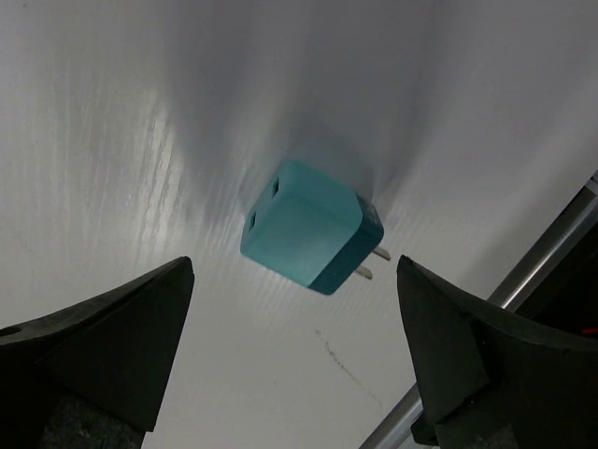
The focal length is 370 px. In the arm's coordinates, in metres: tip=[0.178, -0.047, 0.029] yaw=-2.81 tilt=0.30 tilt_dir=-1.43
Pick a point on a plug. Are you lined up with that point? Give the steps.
Plug: at (310, 229)
Where the gripper would land: (293, 268)
Error right in the picture ~ 0.006 m
Error up in the picture ~ 0.021 m
Picture right, in the arm's axes = (cos(yaw), sin(yaw)) = (cos(-2.81), sin(-2.81)) = (-0.946, -0.326)
Picture up, in the arm's axes = (-sin(yaw), cos(yaw)) = (0.326, -0.946)
Move = error right * picture right + error up * picture up = 0.006 * (-0.946, -0.326) + 0.021 * (0.326, -0.946) = (0.001, -0.022) m
New position = tip + move = (0.178, -0.047) + (0.001, -0.022) = (0.179, -0.069) m
Distance to move = sqrt(0.001**2 + (-0.022)**2) = 0.022 m
Lined up (within 0.02 m)? 0.022 >= 0.02, so no
